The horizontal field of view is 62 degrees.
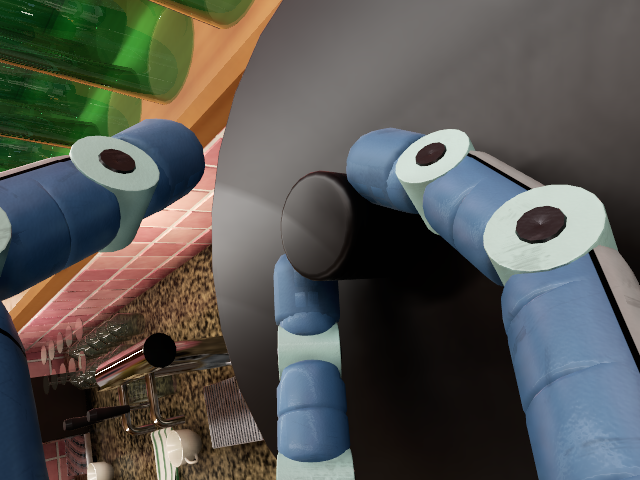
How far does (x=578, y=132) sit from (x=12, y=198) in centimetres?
10.6

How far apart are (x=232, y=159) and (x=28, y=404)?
15.6 centimetres

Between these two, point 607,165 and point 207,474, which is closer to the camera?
point 607,165

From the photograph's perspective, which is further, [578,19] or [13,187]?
[578,19]

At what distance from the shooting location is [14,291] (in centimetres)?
7.9

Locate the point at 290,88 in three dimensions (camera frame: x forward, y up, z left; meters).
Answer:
(0.182, 0.052, 0.010)

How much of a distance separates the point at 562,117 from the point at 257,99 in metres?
0.115

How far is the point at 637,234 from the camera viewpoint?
10.3 cm

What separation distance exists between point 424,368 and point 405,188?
0.055 metres

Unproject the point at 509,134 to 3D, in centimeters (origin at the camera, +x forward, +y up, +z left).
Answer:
(12.2, 2.4, -4.4)

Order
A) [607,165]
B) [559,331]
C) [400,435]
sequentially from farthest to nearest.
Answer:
[400,435] > [607,165] > [559,331]

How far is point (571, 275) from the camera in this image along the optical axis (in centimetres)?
6.9

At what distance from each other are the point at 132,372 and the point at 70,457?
133.4 centimetres

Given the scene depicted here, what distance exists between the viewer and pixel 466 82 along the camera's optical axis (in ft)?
0.430

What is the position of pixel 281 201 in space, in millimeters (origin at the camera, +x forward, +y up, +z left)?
(185, 14, 14)

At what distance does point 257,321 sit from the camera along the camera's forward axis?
0.641 ft

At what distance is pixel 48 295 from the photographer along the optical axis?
641mm

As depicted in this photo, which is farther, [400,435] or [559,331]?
[400,435]

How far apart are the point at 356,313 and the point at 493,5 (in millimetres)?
90

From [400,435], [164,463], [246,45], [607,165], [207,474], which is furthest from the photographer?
[164,463]

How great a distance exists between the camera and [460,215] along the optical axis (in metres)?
0.092

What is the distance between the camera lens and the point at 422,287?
5.52 inches

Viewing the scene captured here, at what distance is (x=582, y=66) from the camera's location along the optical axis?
0.110 metres
